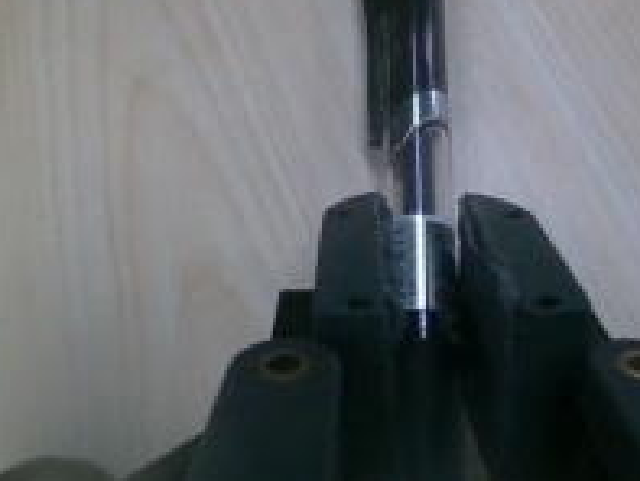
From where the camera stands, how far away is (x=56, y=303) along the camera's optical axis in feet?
0.41

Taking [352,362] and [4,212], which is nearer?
[352,362]

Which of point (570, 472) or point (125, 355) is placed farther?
point (125, 355)

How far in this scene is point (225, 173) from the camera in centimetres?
13.0

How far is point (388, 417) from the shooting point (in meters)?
0.07

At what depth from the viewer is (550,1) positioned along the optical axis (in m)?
0.14

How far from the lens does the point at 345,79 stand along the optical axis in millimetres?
135

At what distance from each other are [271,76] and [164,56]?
0.02 m

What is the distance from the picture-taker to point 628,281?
4.37 inches

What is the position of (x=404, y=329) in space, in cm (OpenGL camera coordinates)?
(1.1, -1.1, -8.9)

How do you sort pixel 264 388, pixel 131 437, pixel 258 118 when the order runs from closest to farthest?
pixel 264 388 → pixel 131 437 → pixel 258 118

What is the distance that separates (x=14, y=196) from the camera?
0.13 m

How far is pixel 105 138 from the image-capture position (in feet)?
0.45

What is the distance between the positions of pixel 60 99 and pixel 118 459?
7.2cm

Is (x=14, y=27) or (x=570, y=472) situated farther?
(x=14, y=27)

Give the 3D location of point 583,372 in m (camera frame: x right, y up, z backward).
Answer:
(0.025, -0.012, -0.066)

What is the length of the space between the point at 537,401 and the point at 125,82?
0.342 feet

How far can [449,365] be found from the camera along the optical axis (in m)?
0.09

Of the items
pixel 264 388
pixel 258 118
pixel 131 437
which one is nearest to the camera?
pixel 264 388

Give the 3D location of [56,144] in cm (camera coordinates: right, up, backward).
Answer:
(-5.0, 1.8, -13.7)

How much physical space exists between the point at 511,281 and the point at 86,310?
0.08 meters

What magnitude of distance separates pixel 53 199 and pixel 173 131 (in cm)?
2.5

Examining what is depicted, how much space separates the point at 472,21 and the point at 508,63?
0.040ft
